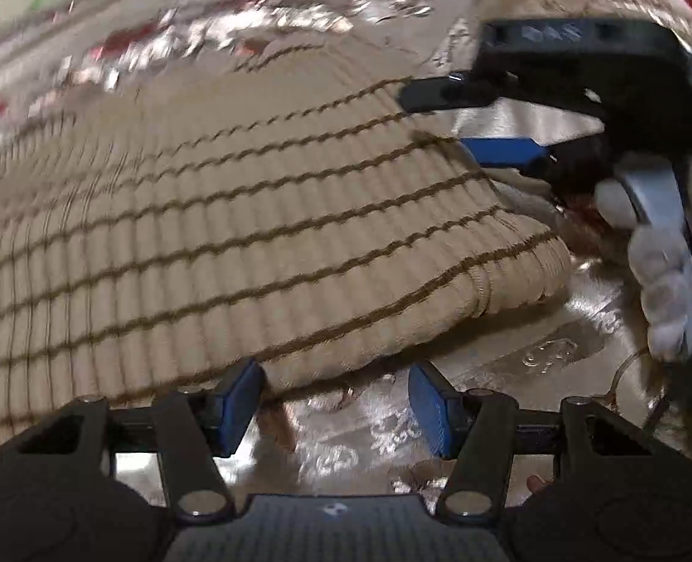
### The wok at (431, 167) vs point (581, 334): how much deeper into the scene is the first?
I don't see any wok in this image.

